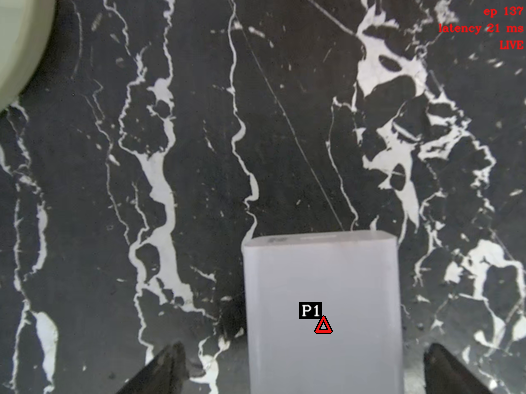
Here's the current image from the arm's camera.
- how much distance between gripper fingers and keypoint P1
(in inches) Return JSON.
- {"estimate_in": 0.6}
